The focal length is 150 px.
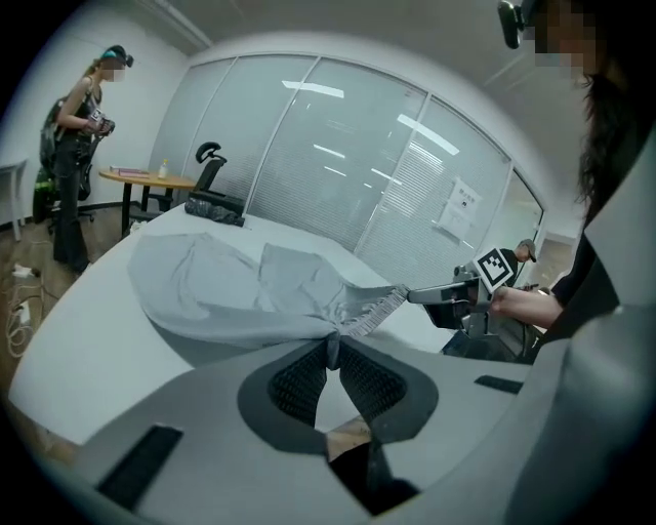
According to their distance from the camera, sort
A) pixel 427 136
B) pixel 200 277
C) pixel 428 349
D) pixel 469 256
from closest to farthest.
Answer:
pixel 200 277 → pixel 428 349 → pixel 427 136 → pixel 469 256

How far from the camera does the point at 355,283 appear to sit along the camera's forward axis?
569 millimetres

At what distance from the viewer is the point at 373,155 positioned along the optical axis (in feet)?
3.48

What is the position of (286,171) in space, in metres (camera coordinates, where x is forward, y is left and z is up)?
(1.175, 0.358, 0.754)

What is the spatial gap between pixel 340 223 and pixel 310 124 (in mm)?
886

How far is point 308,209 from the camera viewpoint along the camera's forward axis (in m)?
1.25

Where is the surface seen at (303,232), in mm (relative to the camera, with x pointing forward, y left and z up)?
(1010, 167, 192)

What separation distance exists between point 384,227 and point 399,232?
0.13m

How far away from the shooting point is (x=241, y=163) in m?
1.18

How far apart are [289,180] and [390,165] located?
828mm

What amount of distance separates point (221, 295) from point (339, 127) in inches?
55.54

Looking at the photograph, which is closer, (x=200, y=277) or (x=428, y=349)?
(x=200, y=277)

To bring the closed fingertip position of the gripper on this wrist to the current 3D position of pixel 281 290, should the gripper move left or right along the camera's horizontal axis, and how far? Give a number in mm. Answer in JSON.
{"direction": "left", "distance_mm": 114}

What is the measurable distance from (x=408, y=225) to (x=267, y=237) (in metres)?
1.09

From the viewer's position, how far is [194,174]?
122.4 centimetres

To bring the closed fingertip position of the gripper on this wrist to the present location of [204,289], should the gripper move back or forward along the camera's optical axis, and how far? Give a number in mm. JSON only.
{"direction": "forward", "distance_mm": 124}

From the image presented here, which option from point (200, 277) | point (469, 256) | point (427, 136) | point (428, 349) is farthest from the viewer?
point (469, 256)

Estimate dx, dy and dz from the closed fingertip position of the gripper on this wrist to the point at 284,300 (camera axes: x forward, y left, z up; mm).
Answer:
(196, 100, -29)

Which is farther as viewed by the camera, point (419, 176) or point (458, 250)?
point (458, 250)

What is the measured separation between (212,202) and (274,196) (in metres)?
0.78

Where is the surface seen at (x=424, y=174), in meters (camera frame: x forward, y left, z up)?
(1.048, -0.780, 0.704)

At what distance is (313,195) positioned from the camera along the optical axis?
47.58 inches

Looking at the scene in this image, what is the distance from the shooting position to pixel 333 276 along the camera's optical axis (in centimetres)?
49.0

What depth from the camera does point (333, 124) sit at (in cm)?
101.9

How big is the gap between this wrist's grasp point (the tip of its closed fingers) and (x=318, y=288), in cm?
28.9

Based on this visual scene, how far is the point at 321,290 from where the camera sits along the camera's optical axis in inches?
15.47
